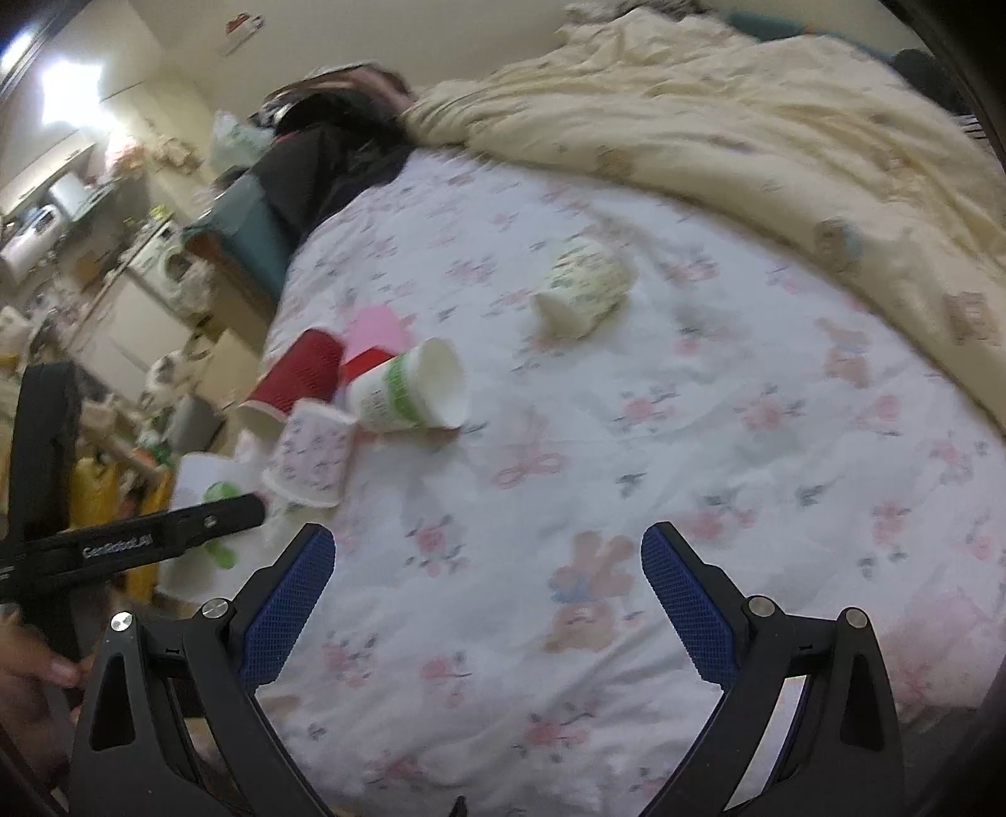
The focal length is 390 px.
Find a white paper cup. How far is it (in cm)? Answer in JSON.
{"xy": [420, 389], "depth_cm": 27.0}
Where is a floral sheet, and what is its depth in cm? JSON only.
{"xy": [490, 648], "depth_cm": 21.4}
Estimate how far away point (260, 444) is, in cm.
37.2
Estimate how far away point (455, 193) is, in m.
0.548
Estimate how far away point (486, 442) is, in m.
0.301
